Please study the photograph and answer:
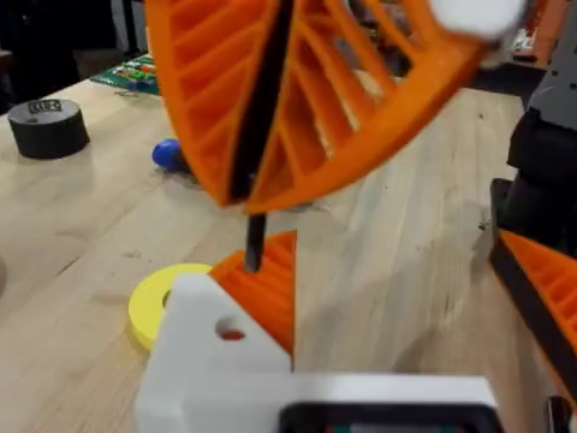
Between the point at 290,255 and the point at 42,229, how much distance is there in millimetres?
389

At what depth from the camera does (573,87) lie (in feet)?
1.25

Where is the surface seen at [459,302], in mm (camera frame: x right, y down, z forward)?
(156, 78, 397)

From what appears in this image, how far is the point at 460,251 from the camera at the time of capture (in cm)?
45.7

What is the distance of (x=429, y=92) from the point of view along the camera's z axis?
9.9 cm

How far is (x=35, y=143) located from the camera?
0.55m

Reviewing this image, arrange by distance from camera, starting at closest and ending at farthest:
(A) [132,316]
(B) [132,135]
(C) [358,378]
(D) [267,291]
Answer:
(C) [358,378], (D) [267,291], (A) [132,316], (B) [132,135]

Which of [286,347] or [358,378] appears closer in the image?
[358,378]

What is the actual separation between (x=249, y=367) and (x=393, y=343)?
0.27 m

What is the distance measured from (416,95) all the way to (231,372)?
0.254 feet

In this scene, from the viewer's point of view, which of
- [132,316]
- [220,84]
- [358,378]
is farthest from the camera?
[132,316]

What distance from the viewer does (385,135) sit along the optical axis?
0.10m

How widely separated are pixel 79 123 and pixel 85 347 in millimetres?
353

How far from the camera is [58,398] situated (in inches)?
11.72

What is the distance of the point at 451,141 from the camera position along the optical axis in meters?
0.68

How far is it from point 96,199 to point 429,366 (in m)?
0.39

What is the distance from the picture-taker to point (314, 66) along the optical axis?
0.11 m

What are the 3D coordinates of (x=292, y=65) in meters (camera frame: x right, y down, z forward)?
(0.001, -0.038, 0.111)

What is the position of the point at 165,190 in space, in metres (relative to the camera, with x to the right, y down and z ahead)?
(-0.146, -0.031, 0.518)

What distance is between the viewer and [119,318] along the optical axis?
358 mm

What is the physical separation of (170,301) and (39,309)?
0.30 metres

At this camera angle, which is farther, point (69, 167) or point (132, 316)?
point (69, 167)

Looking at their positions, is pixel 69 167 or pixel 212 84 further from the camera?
pixel 69 167
